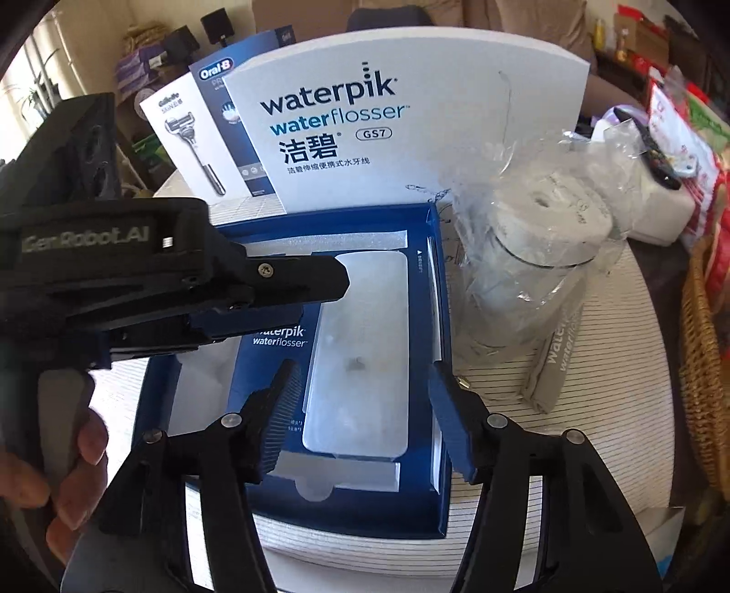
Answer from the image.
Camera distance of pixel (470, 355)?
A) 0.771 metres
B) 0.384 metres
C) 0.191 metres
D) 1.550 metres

C

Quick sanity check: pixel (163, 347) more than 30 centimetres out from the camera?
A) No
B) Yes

A

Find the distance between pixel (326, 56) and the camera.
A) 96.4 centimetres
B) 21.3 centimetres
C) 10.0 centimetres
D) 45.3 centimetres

C

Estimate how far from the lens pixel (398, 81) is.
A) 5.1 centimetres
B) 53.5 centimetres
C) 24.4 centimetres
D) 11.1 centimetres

D

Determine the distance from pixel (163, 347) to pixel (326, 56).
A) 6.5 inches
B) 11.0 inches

A

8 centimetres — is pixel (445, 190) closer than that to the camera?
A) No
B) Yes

A

